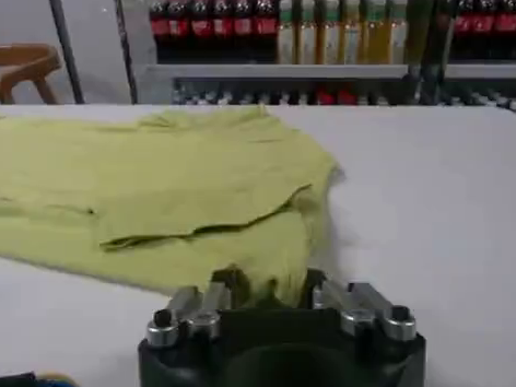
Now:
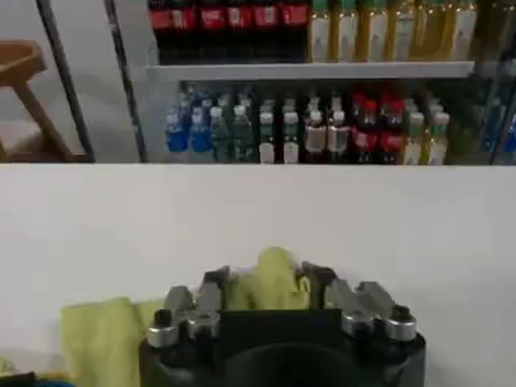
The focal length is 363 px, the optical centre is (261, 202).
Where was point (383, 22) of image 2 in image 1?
[335, 33]
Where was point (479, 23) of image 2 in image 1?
[409, 36]
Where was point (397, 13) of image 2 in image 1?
[346, 27]
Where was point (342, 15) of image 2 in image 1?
[303, 27]
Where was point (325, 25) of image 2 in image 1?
[290, 34]
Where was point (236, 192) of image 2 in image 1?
[202, 116]
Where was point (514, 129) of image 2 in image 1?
hidden
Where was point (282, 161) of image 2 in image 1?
hidden
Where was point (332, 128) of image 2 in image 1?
hidden
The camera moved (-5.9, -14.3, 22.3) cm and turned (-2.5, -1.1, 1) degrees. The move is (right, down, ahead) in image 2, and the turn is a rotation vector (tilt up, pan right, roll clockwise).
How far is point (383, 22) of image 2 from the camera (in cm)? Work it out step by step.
In image 1: (335, 33)
Lens distortion: small
Without the rotation = (335, 33) rotated by (2.5, 1.1, -1) degrees = (341, 11)
Shift in x = 341 - 383 = -42 px
Pixels from centre = 341 - 261 = 80 px
Depth = (focal length · move right - pixels from centre · move ahead) / shift = (363 · (-5.9) - 80 · 22.3) / (-42) = (-2141.7 - 1784) / (-42) = -3925.7 / (-42) = 93.5 cm
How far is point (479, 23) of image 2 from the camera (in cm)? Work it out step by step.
In image 1: (409, 36)
Lens distortion: small
Without the rotation = (409, 36) rotated by (2.5, 1.1, -1) degrees = (417, 12)
Shift in x = 417 - 479 = -62 px
Pixels from centre = 417 - 261 = 156 px
Depth = (focal length · move right - pixels from centre · move ahead) / shift = (363 · (-5.9) - 156 · 22.3) / (-62) = (-2141.7 - 3478.8) / (-62) = -5620.5 / (-62) = 90.7 cm
